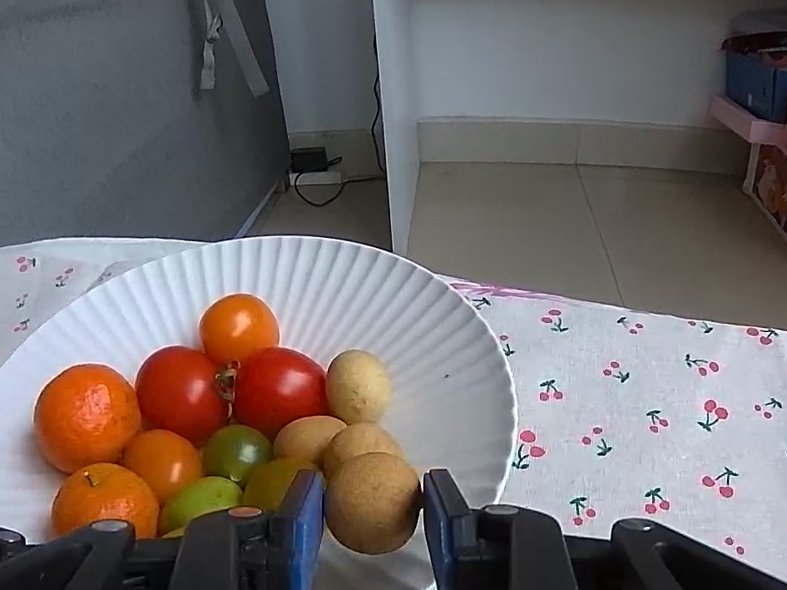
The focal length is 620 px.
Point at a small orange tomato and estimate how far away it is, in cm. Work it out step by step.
Position in the image: (238, 327)
Edges: (200, 344), (272, 311)
Apparent size = sqrt((272 - 200)^2 + (344 - 311)^2) = 79 px
Real size ≈ 3.2 cm
Distance = focal length * real size / apparent size = 620 * 3.2 / 79 = 25.1 cm
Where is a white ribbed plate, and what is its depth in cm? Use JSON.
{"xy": [444, 350], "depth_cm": 23.5}
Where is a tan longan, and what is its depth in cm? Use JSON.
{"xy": [373, 502], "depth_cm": 13.6}
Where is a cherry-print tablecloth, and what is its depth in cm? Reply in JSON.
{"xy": [752, 442], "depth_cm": 22.4}
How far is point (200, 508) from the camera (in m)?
0.181
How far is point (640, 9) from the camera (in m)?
0.977
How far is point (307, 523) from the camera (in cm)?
10.7
